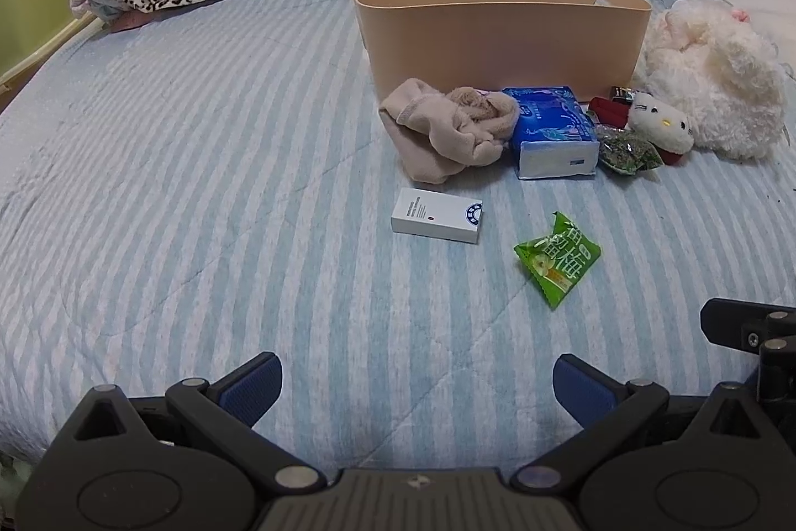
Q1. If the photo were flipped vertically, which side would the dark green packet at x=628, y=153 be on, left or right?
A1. Right

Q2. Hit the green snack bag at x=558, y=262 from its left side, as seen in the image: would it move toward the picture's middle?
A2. No

